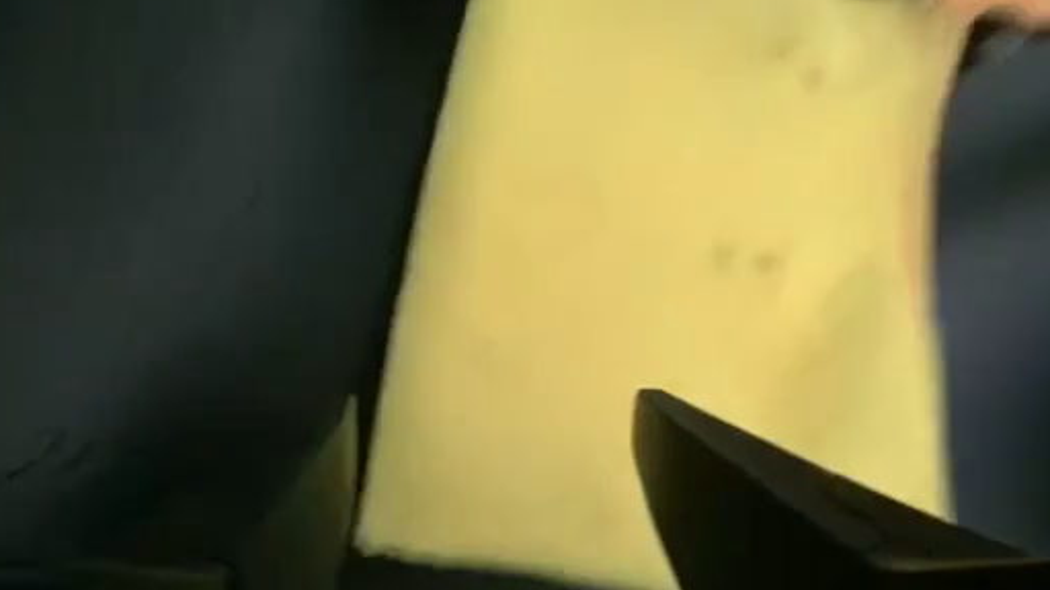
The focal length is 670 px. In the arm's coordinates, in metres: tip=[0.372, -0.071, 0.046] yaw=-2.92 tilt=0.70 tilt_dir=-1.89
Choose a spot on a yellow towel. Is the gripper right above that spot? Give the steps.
Yellow towel: at (671, 228)
Spot straight below the gripper: (390, 440)
Offset right in the picture ≈ 0.084 m
Offset up in the picture ≈ 0.062 m
Picture right, in the arm's axes = (cos(yaw), sin(yaw)) = (cos(-2.92), sin(-2.92)) = (-0.976, -0.220)
Picture up, in the arm's axes = (-sin(yaw), cos(yaw)) = (0.220, -0.976)
Move = offset right * picture right + offset up * picture up = 0.084 * (-0.976, -0.220) + 0.062 * (0.220, -0.976) = (-0.068, -0.079) m
Target = tip + move = (0.372, -0.071) + (-0.068, -0.079) = (0.304, -0.150) m
Length of the move = sqrt((-0.068)^2 + (-0.079)^2) = 0.104 m
Lined up (within 0.02 m)? 0.104 >= 0.02, so no
